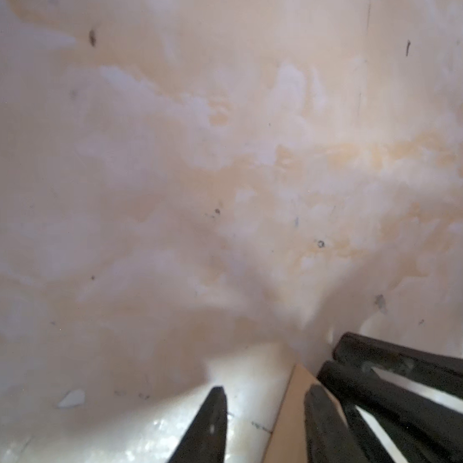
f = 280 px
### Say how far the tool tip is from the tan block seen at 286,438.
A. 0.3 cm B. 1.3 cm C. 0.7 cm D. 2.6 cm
D.

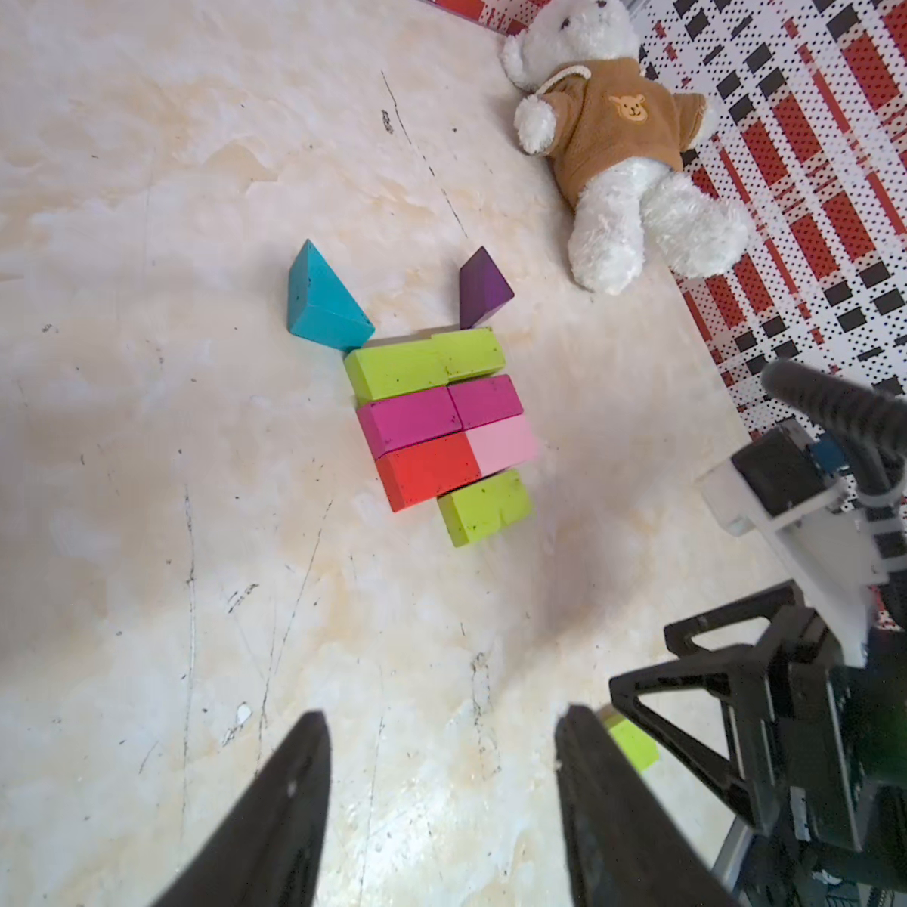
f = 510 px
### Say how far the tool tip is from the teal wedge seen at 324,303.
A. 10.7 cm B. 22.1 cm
B.

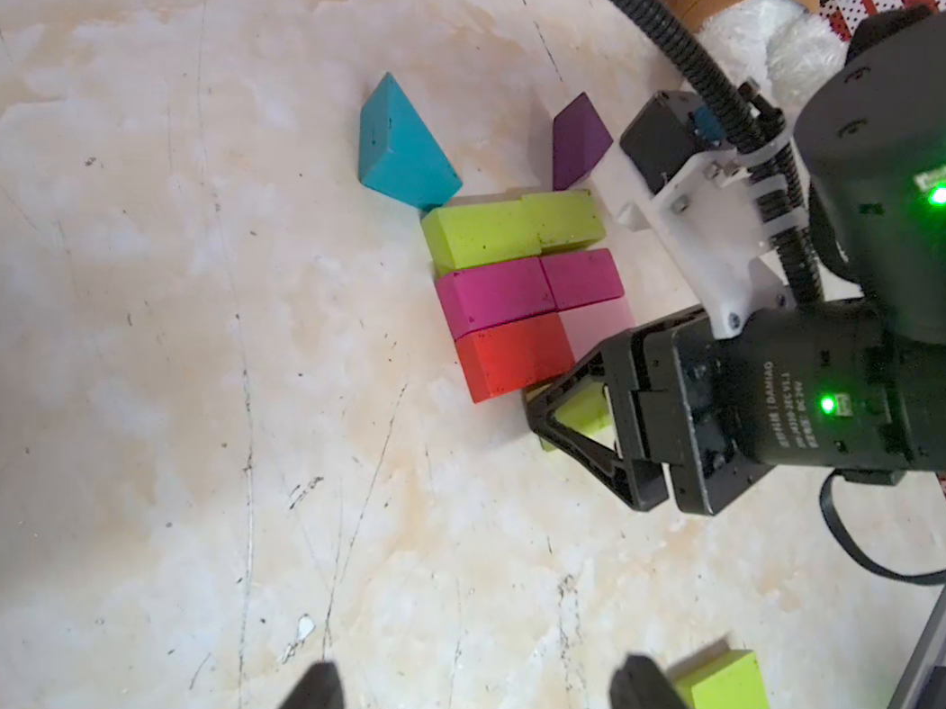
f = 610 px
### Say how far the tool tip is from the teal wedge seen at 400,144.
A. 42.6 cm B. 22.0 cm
B.

